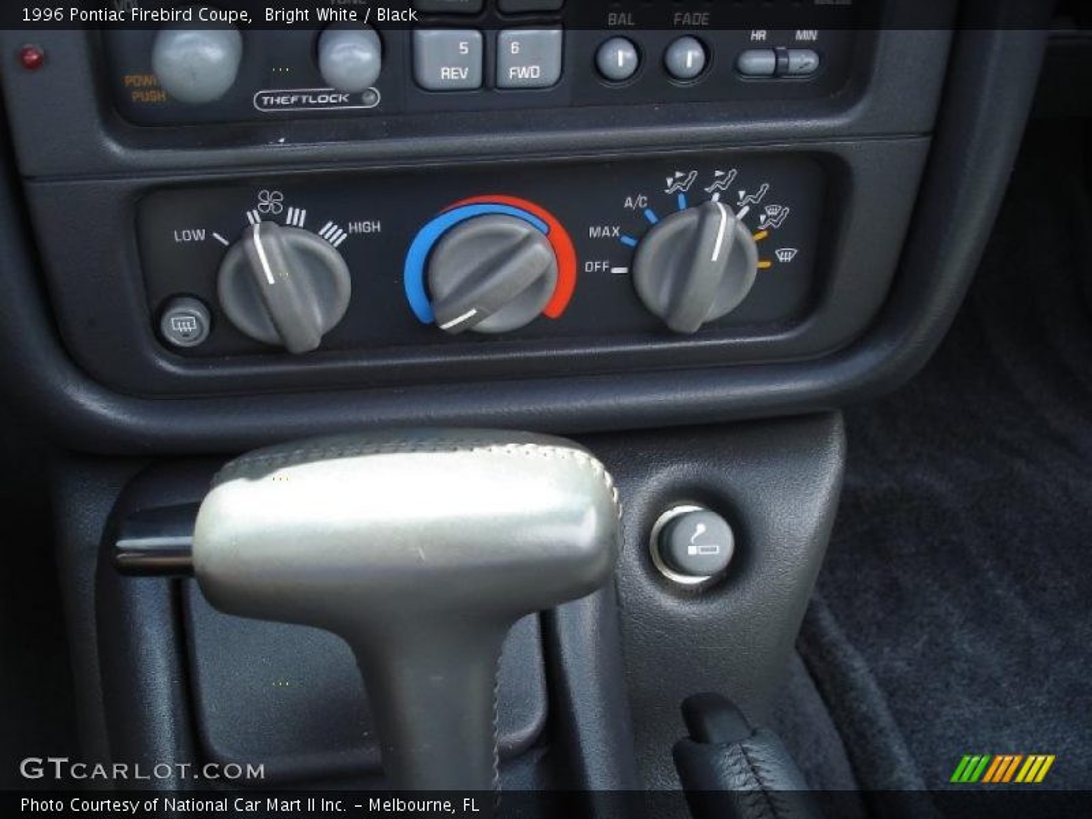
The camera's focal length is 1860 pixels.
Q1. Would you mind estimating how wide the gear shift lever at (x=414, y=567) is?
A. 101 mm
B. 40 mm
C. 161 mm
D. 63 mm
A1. A. 101 mm

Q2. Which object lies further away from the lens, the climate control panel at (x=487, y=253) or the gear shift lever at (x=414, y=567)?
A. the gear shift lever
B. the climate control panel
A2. B. the climate control panel

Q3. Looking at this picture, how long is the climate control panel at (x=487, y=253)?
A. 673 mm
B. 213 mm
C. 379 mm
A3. B. 213 mm

